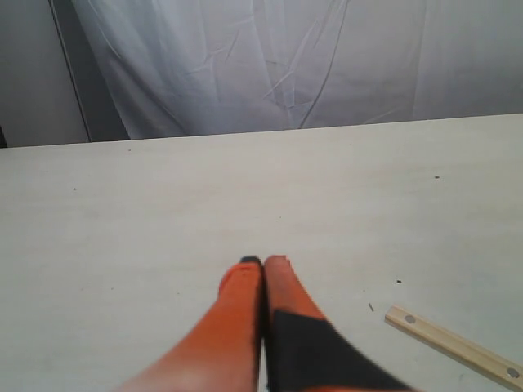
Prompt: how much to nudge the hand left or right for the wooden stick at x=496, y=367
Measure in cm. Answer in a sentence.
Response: The lateral shift required before the jaws line up with the wooden stick at x=496, y=367 is 17.1 centimetres right.

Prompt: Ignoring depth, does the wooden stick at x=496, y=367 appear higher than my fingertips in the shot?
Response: No.

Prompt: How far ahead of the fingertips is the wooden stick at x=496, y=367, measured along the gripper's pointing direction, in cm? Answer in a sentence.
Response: Ignoring sideways offset, the wooden stick at x=496, y=367 is ahead of the fingertips along the gripper's axis by 12.9 centimetres.

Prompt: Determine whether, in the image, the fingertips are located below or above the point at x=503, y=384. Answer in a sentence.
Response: The fingertips appear above the point at x=503, y=384 in the image.

